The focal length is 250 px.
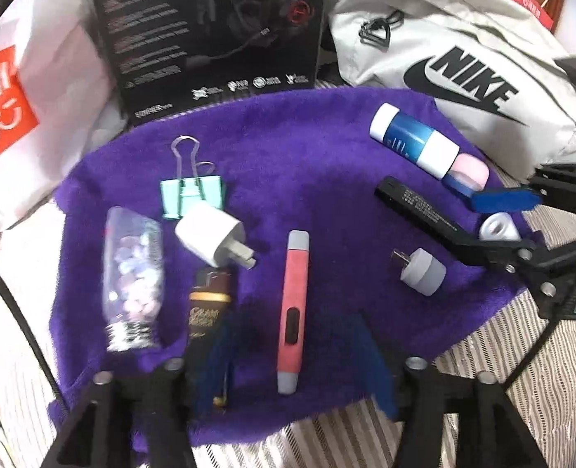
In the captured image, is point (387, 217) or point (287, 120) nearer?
point (387, 217)

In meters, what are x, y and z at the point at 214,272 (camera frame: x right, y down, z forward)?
(-0.041, 0.021, 0.135)

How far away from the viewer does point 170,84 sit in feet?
0.66

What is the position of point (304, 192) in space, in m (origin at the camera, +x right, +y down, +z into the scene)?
(0.012, -0.029, 0.176)

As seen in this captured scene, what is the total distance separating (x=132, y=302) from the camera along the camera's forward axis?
106mm

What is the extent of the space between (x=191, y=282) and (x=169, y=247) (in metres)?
0.03

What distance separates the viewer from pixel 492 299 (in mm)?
128

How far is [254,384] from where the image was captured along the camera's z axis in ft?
0.38

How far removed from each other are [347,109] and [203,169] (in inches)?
5.35

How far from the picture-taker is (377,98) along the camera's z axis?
207 mm

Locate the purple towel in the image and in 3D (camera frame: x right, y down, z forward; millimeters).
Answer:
[298, 161], at (8, -56, 190)

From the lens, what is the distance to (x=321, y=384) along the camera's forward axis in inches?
4.49

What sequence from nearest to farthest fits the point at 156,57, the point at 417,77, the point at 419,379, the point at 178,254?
1. the point at 419,379
2. the point at 178,254
3. the point at 156,57
4. the point at 417,77

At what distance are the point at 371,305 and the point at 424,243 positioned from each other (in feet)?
0.20

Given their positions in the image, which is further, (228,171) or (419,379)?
(228,171)

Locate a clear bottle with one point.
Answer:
(133, 276)

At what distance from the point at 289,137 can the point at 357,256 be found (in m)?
0.12

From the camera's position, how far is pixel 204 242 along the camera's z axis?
12.6cm

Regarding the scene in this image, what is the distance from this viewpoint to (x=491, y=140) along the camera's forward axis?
20.0 cm
